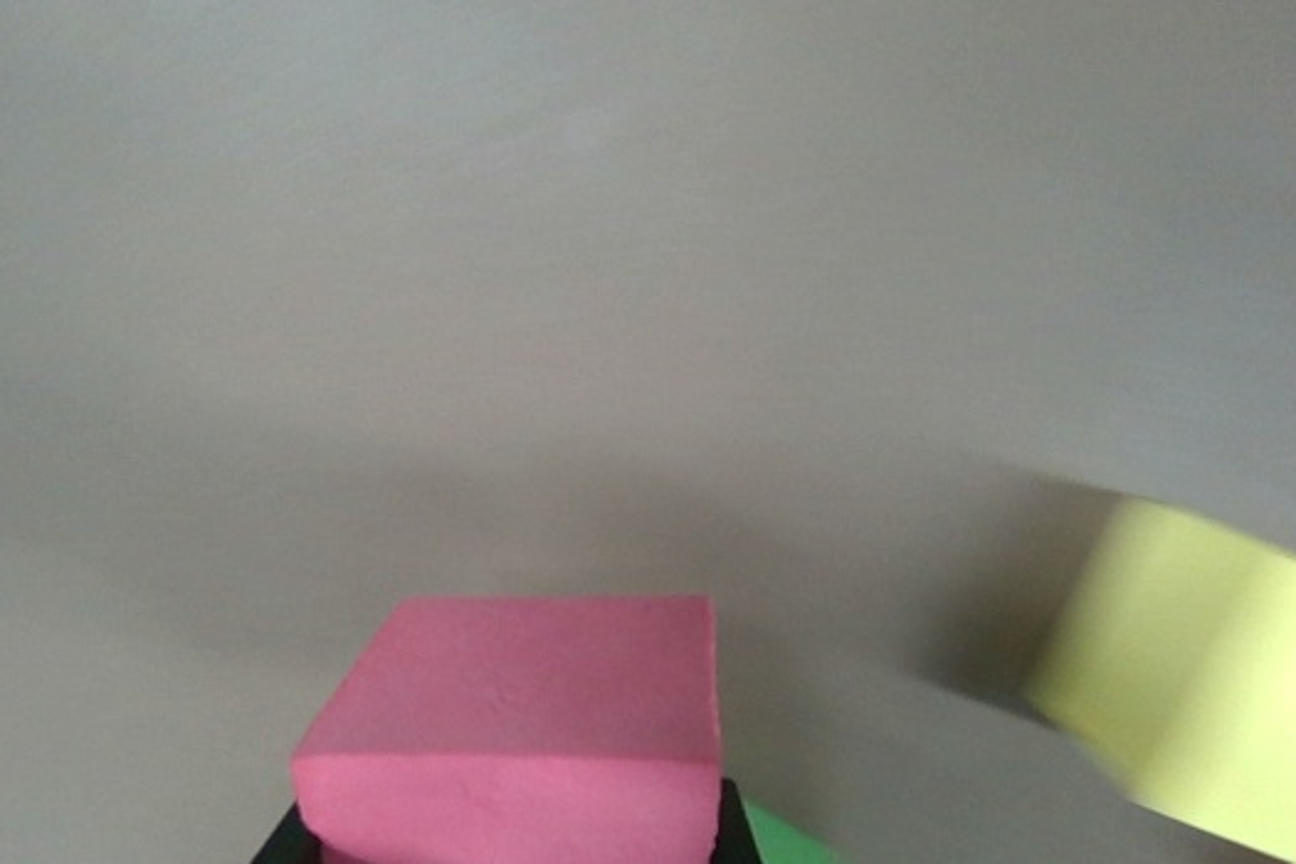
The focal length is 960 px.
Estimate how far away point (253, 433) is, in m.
0.26
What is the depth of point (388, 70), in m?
0.24
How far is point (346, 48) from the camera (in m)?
0.24
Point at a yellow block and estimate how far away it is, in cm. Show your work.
Position in the image: (1228, 704)
Endpoints: (1182, 820), (1283, 555)
Apparent size = √((1283 − 1182)² + (820 − 555)²) = 284 px
Real size ≈ 6.3 cm
Distance from the camera = focal length × real size / apparent size = 960 × 6.3 / 284 = 21.3 cm
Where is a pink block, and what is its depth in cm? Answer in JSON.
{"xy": [519, 852], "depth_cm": 13.6}
